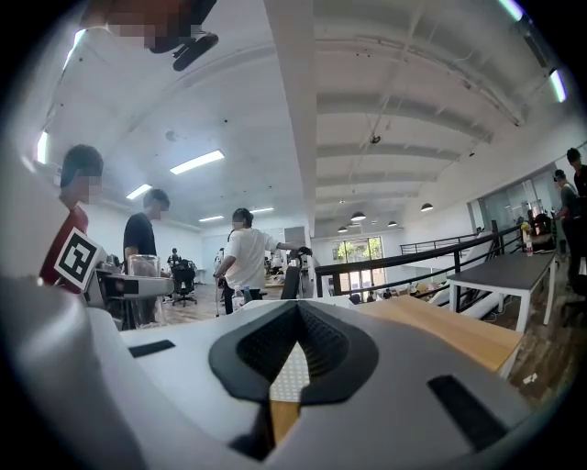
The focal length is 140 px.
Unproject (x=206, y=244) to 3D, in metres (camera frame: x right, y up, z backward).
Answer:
(-4.468, -0.577, -6.207)

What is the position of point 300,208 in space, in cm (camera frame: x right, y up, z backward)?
(16.8, 108.5, -615.2)

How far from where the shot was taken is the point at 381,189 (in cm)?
534.4

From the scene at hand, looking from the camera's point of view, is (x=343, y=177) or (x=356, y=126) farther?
(x=343, y=177)

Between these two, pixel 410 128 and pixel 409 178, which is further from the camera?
pixel 409 178

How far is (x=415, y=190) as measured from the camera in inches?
208.48

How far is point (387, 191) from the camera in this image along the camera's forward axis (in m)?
5.479

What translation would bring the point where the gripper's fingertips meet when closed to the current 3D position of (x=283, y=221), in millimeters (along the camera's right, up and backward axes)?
(-560, 559, -6023)

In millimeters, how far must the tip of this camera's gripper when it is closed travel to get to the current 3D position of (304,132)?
1322

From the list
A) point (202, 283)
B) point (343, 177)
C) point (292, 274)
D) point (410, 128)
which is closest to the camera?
point (292, 274)

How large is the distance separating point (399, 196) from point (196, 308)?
27.905 feet

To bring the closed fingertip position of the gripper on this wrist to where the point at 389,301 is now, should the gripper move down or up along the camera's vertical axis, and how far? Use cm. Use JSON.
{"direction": "down", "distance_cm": 41.9}

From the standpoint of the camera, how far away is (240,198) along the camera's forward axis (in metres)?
5.529

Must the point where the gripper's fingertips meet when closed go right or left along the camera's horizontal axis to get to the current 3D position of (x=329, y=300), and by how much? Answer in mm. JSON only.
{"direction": "right", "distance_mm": 125}

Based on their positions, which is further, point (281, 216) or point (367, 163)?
point (281, 216)

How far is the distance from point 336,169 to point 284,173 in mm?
1678

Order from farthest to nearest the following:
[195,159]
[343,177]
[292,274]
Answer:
[343,177], [195,159], [292,274]

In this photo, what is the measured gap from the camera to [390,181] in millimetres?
4512

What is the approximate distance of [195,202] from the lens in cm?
516.4

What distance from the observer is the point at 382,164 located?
12.812 feet

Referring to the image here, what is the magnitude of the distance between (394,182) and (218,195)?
22.679 feet

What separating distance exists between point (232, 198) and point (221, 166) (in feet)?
6.939

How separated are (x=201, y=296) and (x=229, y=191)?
386.5 cm

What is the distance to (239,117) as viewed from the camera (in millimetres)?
2095

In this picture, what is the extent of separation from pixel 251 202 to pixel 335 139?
14.234 ft

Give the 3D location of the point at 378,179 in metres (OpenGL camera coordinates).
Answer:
(3.036, 1.994, -4.553)

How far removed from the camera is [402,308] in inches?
25.19
